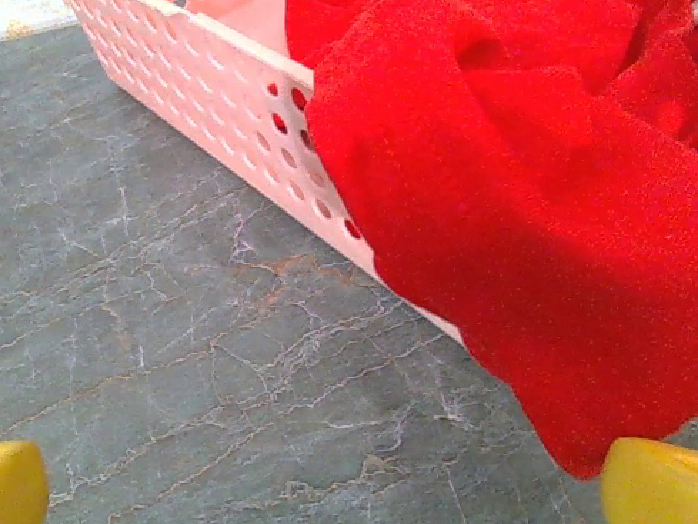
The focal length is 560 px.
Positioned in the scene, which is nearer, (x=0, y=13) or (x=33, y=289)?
(x=33, y=289)

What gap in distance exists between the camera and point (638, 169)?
9.3 centimetres

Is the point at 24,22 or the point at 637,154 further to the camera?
the point at 24,22

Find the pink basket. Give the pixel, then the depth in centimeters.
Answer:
[187,47], 19.3 centimeters

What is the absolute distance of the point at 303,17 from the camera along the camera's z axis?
0.293 meters

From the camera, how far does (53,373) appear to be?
190mm

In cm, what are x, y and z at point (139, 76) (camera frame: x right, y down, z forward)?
(-10.1, -8.9, 26.1)

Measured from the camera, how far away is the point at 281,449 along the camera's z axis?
16.6cm

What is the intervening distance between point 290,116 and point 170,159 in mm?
114

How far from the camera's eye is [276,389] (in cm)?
17.9

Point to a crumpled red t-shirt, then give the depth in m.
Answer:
(544, 176), 0.093 m

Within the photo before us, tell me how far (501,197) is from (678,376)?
4.1 centimetres

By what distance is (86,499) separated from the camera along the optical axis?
0.161 meters

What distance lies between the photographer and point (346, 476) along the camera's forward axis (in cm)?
15.9

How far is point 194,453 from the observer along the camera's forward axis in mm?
167

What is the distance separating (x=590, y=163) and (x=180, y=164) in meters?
0.205

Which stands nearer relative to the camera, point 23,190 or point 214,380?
point 214,380

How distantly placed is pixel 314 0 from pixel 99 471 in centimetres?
25.8

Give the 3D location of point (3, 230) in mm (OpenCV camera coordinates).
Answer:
(-154, -14, 240)
